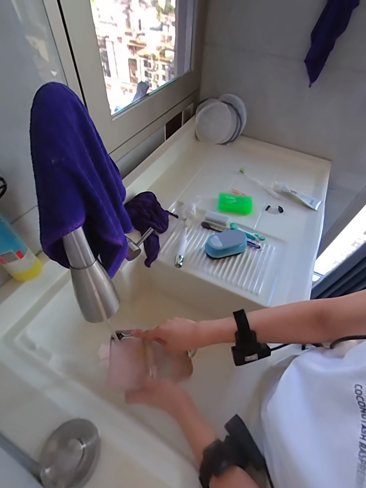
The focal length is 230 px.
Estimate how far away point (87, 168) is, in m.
0.252
